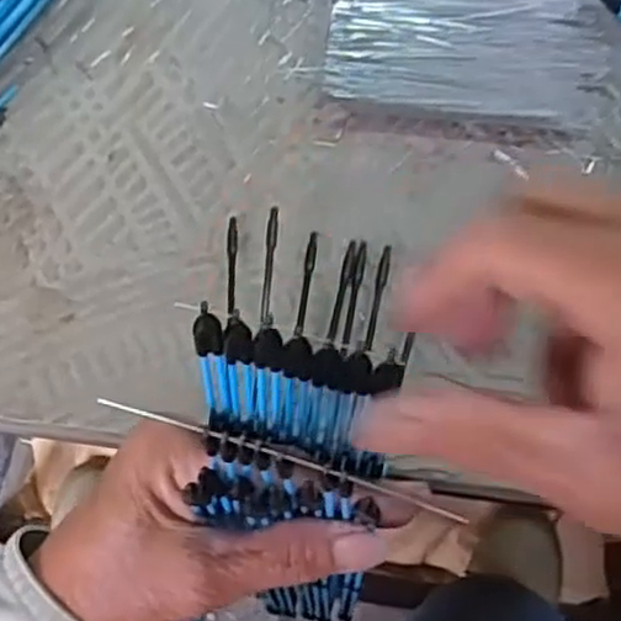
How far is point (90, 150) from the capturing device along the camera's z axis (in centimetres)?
40.2

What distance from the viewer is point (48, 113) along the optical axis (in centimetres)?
40.9

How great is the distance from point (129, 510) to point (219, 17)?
278mm

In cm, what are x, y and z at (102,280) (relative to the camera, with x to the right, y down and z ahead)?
(-9.3, -1.3, 37.5)

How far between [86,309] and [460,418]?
0.213 m

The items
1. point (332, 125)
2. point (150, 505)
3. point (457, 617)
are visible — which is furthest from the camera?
point (457, 617)

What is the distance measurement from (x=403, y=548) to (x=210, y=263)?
2.087 ft

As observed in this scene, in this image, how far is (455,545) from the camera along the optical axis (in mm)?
914

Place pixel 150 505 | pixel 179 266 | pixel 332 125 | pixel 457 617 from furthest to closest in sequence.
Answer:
pixel 457 617 → pixel 332 125 → pixel 179 266 → pixel 150 505

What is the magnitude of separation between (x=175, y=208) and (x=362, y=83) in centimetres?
11.0

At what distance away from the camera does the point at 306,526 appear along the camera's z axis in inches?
10.19

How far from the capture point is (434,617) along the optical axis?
552 mm

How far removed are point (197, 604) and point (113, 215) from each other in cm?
20.1

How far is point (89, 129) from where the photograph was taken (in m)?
0.407

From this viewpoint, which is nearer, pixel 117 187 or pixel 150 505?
pixel 150 505

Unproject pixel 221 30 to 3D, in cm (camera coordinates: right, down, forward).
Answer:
(-4.6, -13.9, 43.6)

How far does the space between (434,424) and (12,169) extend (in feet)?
0.885

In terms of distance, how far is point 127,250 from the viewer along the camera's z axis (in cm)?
38.2

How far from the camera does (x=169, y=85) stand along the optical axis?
42.0cm

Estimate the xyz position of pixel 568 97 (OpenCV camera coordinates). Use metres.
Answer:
(0.117, -0.097, 0.421)

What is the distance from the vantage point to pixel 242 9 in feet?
1.452

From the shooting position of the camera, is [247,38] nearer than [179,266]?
No

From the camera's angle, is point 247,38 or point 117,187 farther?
point 247,38
